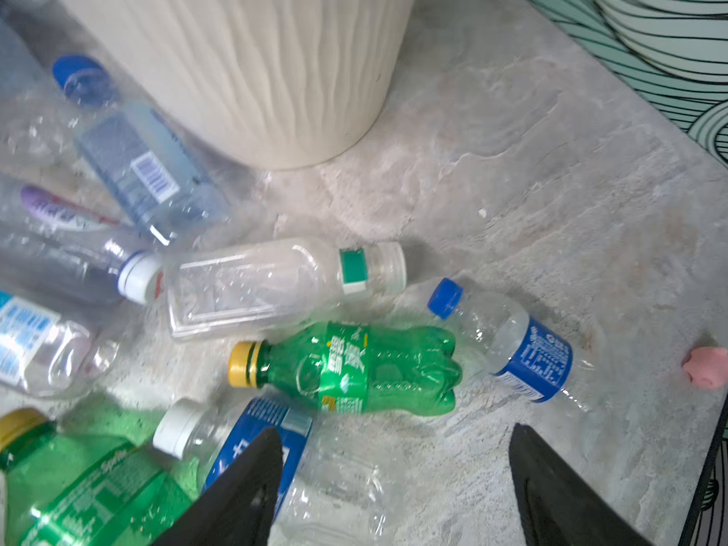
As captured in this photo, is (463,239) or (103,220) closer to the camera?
(103,220)

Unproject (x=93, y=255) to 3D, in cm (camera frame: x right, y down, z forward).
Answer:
(-17.3, -1.1, 21.8)

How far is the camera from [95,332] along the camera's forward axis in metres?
0.217

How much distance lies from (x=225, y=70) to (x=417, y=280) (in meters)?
0.198

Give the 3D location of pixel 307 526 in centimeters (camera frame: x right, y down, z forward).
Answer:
(-4.1, 18.1, 24.3)

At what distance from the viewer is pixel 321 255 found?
227mm

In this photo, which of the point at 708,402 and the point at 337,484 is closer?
the point at 337,484

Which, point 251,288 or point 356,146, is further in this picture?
point 356,146

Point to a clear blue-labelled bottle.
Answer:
(257, 426)

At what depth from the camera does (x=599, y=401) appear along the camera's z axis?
27.5cm

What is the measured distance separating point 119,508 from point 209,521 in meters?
0.186

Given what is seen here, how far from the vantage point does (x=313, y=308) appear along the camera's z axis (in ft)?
0.743

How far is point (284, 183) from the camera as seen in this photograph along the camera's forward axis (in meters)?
0.287

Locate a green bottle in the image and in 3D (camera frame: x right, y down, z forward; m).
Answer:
[356,369], at (-0.004, 0.060, 0.208)

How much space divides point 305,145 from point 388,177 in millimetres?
83

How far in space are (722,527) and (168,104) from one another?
0.629 metres

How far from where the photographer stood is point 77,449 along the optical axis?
8.25 inches

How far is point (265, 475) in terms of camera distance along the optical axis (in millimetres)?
89

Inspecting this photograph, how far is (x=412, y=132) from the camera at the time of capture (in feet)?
1.003
